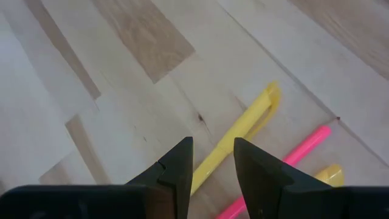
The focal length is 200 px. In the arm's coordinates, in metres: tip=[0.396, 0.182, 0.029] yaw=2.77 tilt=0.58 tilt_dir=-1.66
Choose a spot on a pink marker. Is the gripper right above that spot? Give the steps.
Pink marker: pixel (302, 148)
Spot straight below the gripper: (219, 146)
Offset right in the image: about 0.059 m
Offset up in the image: about -0.003 m
Image right, in the arm's axes = (cos(yaw), sin(yaw)) = (cos(2.77), sin(2.77)) = (-0.932, 0.363)
Image up, in the arm's axes = (-sin(yaw), cos(yaw)) = (-0.363, -0.932)
Move = offset right * image right + offset up * image up = 0.059 * (-0.932, 0.363) + (-0.003) * (-0.363, -0.932) = (-0.054, 0.024) m
Target = tip + move = (0.396, 0.182) + (-0.054, 0.024) = (0.342, 0.206) m
Length of the move = sqrt((-0.054)^2 + 0.024^2) = 0.059 m
Lined up (within 0.02 m)? 0.059 >= 0.02, so no
